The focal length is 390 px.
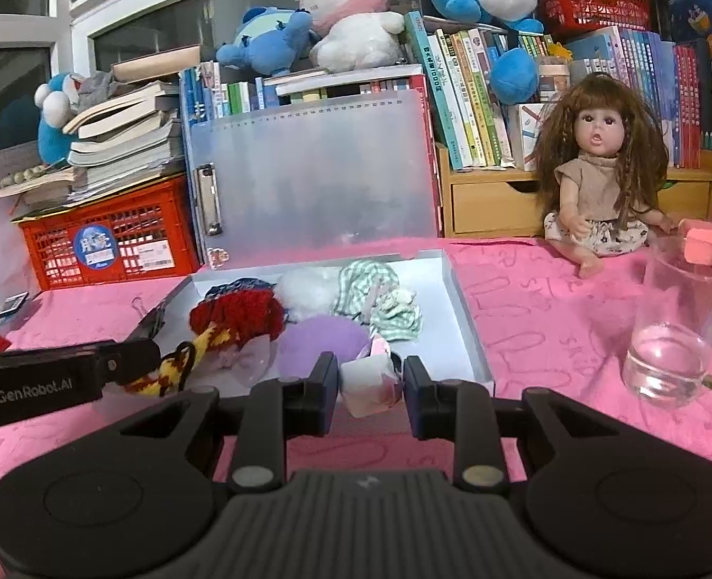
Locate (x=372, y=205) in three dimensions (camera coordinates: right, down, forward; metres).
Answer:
(0.022, -0.111, 0.515)

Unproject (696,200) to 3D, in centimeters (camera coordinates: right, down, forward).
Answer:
(56.6, -13.9, 46.1)

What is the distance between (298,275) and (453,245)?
0.728 feet

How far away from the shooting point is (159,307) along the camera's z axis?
0.374 meters

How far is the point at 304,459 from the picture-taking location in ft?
0.744

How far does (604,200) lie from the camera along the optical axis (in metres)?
0.412

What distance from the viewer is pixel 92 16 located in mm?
575

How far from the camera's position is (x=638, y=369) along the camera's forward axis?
0.724 ft

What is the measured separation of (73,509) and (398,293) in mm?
290

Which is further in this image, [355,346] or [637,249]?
[637,249]

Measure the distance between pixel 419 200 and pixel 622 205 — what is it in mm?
271

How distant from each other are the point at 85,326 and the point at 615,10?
3.046 ft

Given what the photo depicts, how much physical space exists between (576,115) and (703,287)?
1.076ft

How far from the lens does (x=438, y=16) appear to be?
1.718 ft

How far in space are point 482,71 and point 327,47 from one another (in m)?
0.234

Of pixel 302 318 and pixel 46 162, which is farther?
pixel 46 162

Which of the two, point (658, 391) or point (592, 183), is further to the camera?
point (592, 183)

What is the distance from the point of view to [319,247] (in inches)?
21.03

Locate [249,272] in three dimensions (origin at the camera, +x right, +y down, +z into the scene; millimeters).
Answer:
(-122, -18, 439)

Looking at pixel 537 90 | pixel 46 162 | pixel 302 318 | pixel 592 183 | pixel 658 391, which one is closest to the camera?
pixel 658 391

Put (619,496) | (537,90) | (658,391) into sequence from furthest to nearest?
(537,90) → (658,391) → (619,496)

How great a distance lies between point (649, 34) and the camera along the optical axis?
40.2 centimetres

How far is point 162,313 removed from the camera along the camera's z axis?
0.375 meters
